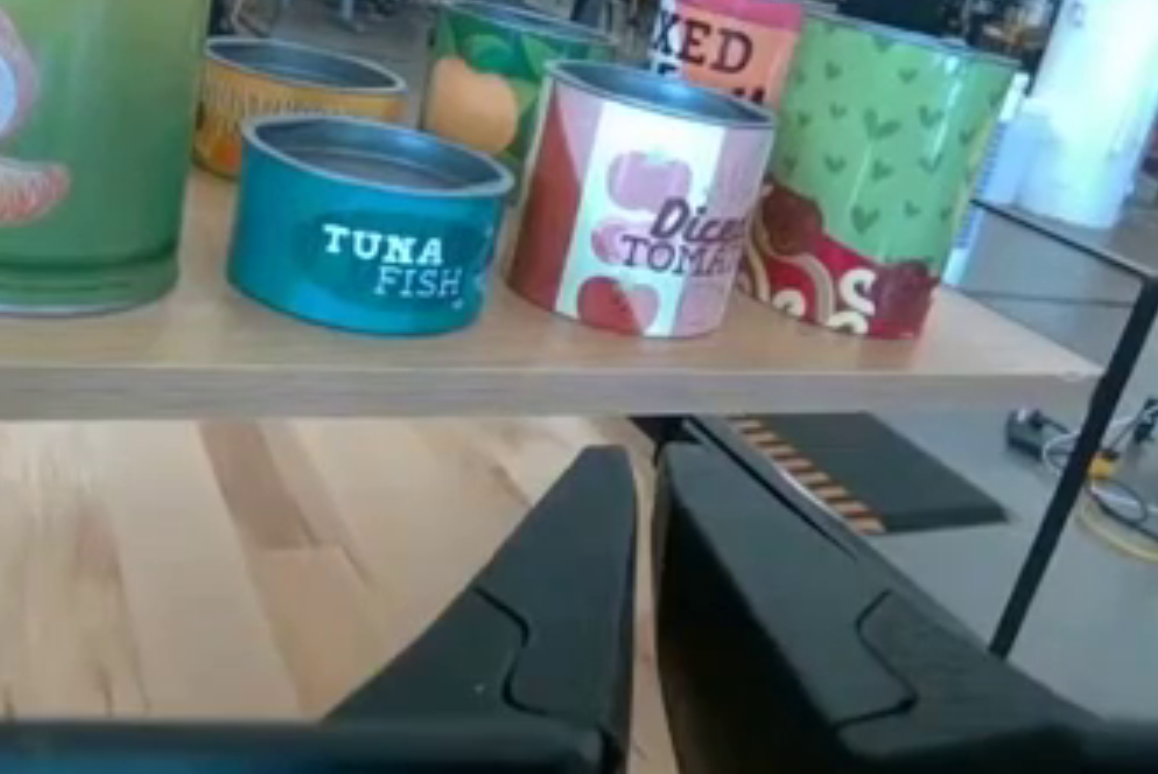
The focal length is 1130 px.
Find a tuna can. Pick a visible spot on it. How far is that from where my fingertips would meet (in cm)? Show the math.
Where the fingertips would meet: pixel (639, 501), depth ≈ 10.9 cm
Tuna can: pixel (372, 222), depth ≈ 26.3 cm
Forward = object depth - fingertip depth = 26.3 - 10.9 = 15.4 cm
Right of the fingertips ≈ -4.7 cm
Down from the fingertips ≈ -3.9 cm
Total distance = √(forward² + right² + down²) = √(15.4² + (-4.7)² + (-3.9)²) = 16.6 cm
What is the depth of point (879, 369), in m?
0.33
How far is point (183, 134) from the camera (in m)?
0.26
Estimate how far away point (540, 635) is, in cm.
6.6
